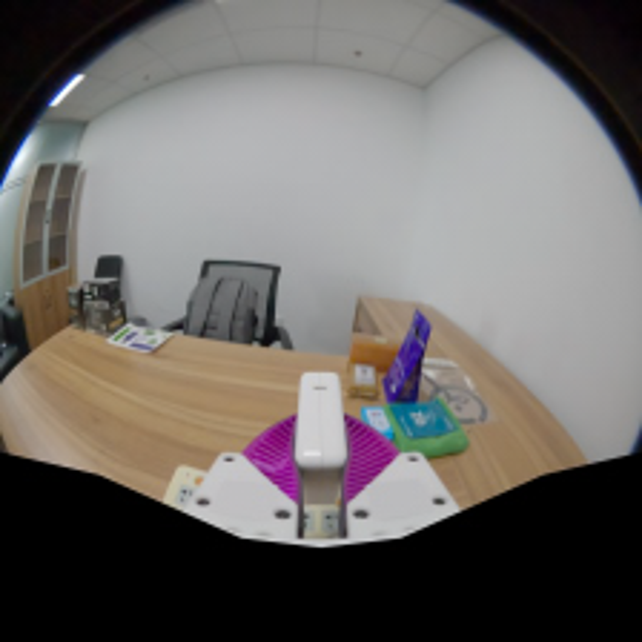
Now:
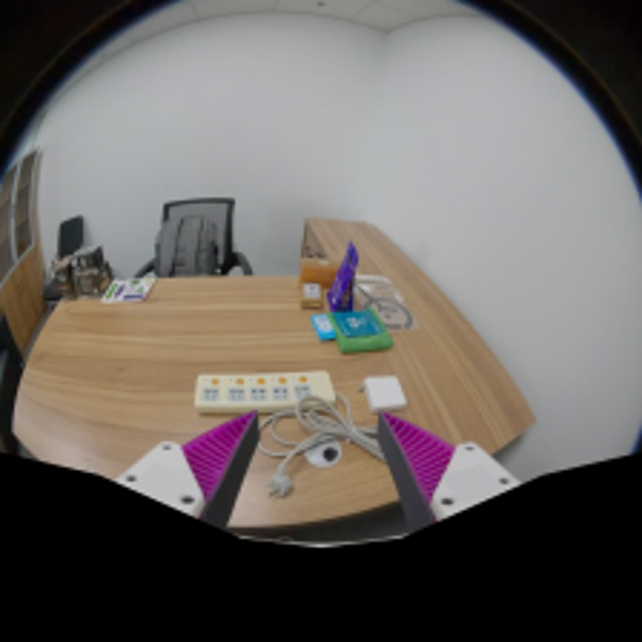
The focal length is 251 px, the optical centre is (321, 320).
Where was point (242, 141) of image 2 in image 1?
[292, 207]
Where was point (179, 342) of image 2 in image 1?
[174, 413]
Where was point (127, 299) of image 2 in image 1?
[134, 347]
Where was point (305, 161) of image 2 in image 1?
[357, 235]
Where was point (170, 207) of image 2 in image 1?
[210, 265]
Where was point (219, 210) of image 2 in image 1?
[262, 276]
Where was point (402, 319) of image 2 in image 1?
[476, 411]
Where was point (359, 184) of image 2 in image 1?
[414, 262]
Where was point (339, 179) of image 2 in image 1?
[393, 255]
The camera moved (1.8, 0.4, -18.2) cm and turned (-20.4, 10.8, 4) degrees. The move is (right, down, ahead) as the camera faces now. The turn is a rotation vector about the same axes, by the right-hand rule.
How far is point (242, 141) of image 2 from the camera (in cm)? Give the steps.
In image 1: (292, 207)
Lens distortion: too large to triangulate
Depth ≈ 128.9 cm
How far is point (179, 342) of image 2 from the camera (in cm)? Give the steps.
In image 1: (174, 413)
Lens distortion: too large to triangulate
Depth ≈ 53.9 cm
